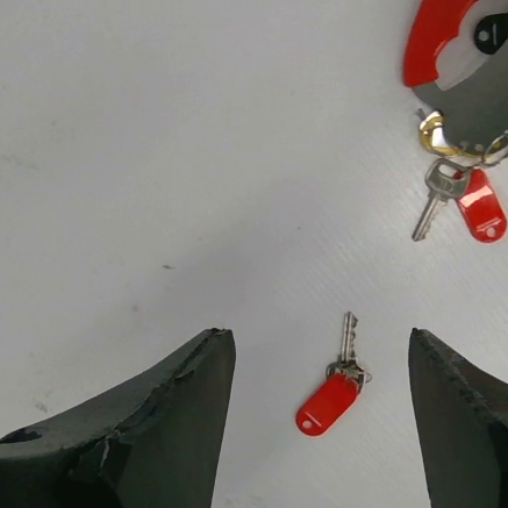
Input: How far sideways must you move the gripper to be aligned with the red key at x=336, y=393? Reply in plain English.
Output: It's 9 millimeters to the right.
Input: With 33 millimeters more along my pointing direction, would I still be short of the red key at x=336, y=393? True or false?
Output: True
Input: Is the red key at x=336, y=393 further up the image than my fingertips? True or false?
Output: False.
